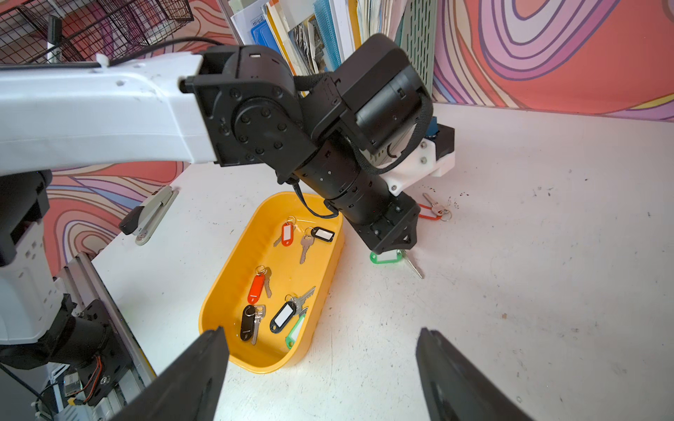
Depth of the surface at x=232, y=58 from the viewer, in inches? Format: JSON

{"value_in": 6.7}

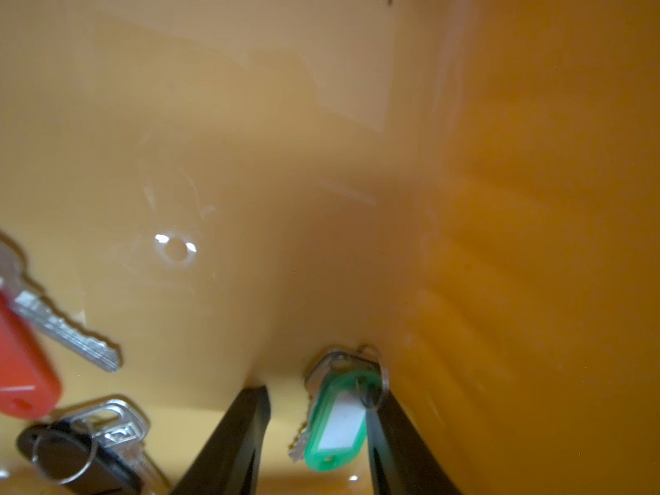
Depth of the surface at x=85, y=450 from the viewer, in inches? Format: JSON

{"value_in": 3.5}

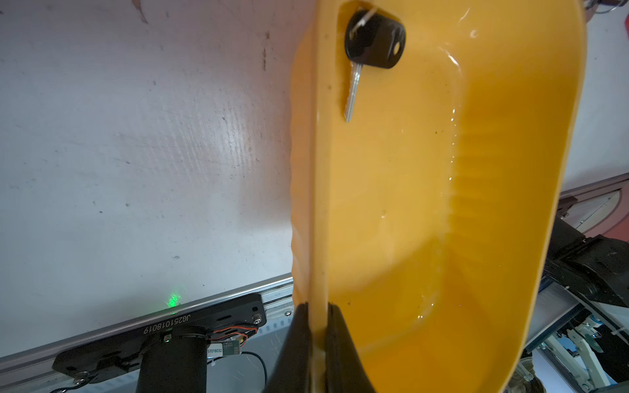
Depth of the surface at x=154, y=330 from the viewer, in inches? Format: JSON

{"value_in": 8.9}

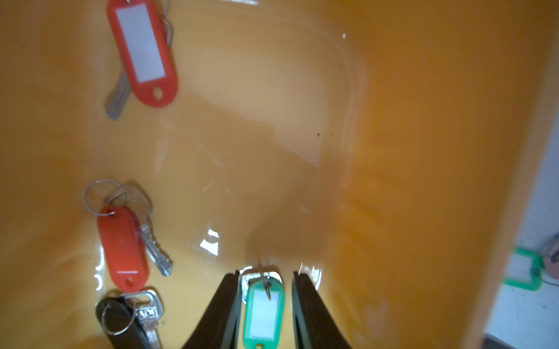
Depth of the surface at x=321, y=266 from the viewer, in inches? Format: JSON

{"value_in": 4.6}

